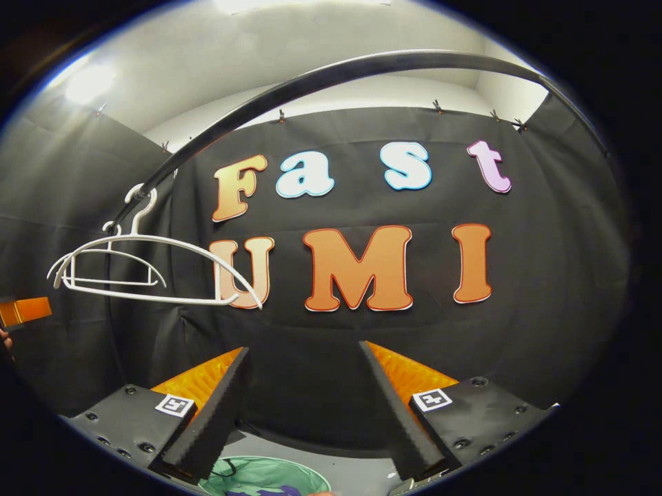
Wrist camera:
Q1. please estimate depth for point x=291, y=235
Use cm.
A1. ~89.3 cm

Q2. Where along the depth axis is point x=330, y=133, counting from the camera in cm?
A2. ~94.6 cm

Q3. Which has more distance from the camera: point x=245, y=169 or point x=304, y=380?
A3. Point x=245, y=169

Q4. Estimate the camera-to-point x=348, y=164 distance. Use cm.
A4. ~89.6 cm

